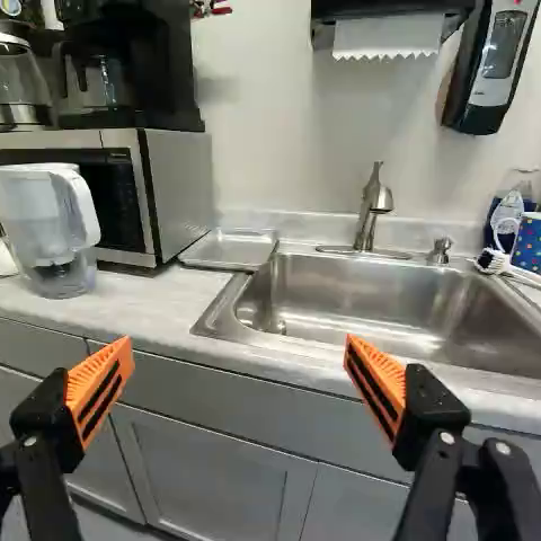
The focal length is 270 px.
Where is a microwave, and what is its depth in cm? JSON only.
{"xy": [175, 187], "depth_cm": 64.2}
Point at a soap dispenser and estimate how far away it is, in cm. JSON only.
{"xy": [494, 62], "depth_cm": 53.7}
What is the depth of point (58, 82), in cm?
59.4
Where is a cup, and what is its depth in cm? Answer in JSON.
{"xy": [539, 241], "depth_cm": 57.6}
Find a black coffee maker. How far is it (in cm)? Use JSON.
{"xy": [130, 67], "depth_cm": 62.0}
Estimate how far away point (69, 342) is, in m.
0.52
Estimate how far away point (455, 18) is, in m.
0.48
